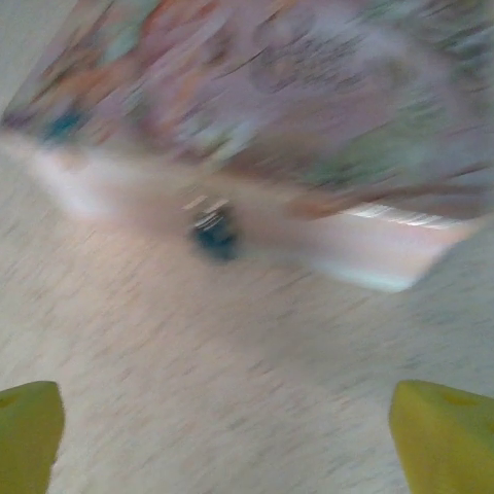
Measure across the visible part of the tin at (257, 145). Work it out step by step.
True size ~ 23.9 cm
Edges: (6, 145), (491, 145)
Apparent size = 491 - 6 = 485 px
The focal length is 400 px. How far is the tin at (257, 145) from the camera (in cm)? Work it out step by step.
Depth = focal length * true size / apparent size = 400 * 23.9 / 485 = 19.7 cm
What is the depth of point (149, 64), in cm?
22.4
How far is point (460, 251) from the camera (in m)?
0.250
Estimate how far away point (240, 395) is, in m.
0.226
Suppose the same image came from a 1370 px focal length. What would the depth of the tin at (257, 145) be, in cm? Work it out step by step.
Depth = focal length * true size / apparent size = 1370 * 23.9 / 485 = 67.5 cm
